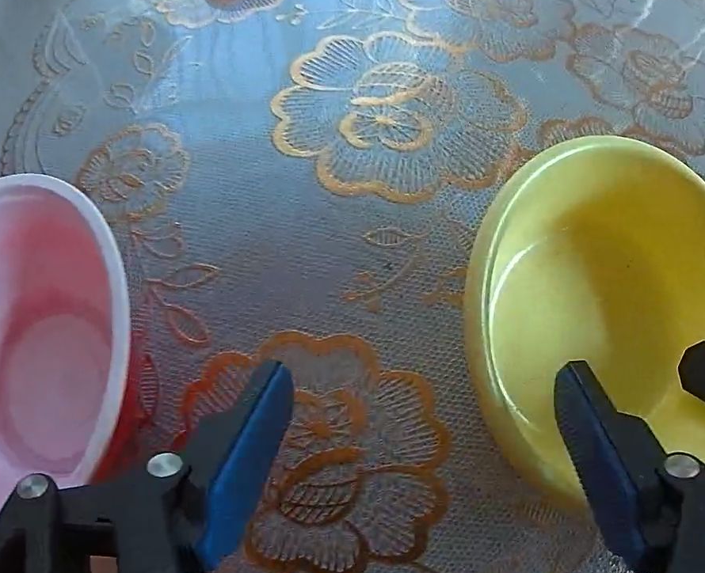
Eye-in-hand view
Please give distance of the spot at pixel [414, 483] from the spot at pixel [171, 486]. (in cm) 9.6 cm
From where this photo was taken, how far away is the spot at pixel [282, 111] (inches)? 8.3 in
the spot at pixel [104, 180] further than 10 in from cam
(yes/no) no
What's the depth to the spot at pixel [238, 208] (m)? 0.191 m
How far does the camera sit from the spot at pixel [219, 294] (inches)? 7.0 in
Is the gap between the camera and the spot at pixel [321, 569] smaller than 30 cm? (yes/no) yes
